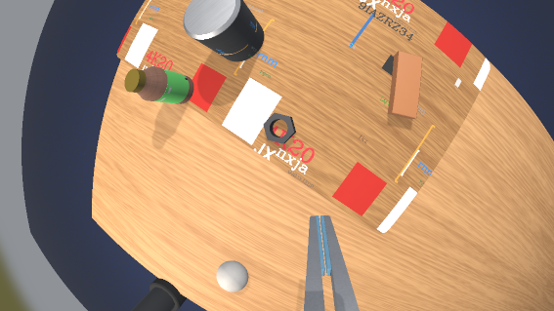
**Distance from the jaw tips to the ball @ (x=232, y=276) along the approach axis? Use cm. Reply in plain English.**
The fingertips would draw level with the ball @ (x=232, y=276) after a forward move of 12.2 cm.

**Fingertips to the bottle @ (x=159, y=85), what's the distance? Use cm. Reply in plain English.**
The gap from the gripper tips to the bottle @ (x=159, y=85) is around 26.5 cm.

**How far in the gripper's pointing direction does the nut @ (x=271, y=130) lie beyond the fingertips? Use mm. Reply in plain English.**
For the fingertips to be even with the nut @ (x=271, y=130), the arm must advance 201 mm.

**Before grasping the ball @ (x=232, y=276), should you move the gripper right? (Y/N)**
N

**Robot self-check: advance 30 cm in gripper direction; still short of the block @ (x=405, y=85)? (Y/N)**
N

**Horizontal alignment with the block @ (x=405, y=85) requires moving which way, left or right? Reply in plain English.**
To center on the block @ (x=405, y=85), the arm must translate right.

